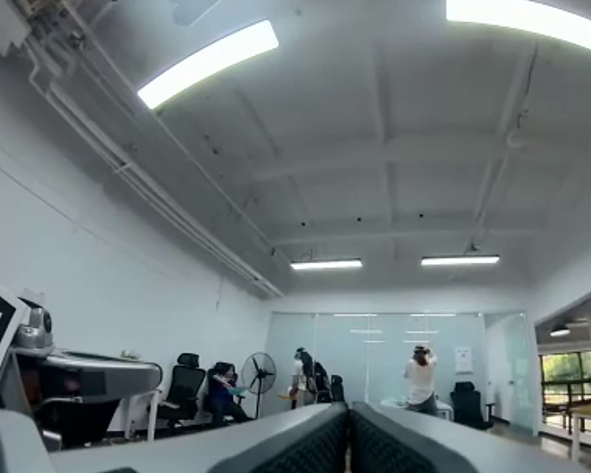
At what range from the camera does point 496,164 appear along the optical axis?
2467 mm

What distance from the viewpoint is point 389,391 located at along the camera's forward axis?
327.7cm

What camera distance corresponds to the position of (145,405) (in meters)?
2.426

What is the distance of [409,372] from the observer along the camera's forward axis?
2446 millimetres

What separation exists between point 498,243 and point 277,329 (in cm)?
492.4

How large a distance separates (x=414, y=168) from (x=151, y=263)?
3928mm

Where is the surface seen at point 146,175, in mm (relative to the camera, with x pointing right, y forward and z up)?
(-1701, 2622, 741)

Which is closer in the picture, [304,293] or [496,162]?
[496,162]

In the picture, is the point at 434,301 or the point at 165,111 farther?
the point at 434,301

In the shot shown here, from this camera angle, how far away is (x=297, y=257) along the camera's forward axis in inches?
211.97

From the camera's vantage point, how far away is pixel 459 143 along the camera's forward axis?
8.031ft

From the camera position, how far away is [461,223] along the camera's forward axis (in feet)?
11.237

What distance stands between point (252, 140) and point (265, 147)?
0.186 m

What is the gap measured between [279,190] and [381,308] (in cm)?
290.5

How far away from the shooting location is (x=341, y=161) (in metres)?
3.031

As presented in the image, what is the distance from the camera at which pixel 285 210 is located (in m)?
4.435

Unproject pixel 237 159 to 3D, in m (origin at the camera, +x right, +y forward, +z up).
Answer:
(-0.876, 3.587, 1.149)

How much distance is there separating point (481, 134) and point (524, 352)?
12.845ft

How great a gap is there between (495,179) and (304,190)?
2915 millimetres

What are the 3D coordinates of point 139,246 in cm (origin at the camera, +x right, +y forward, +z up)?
(-218.1, 313.9, -6.4)
